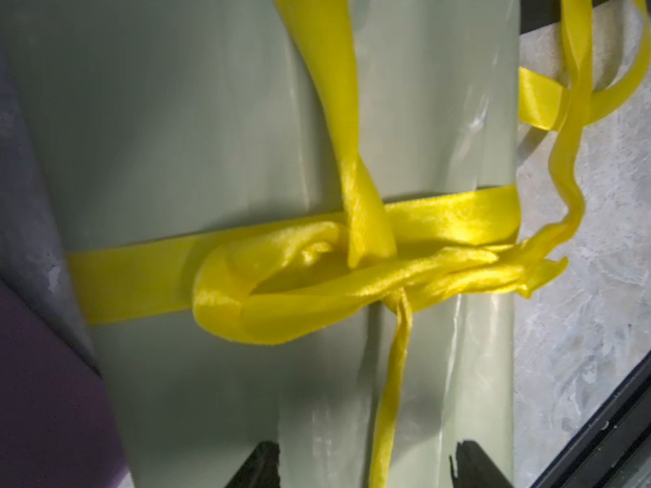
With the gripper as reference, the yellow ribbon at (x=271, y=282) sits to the left.
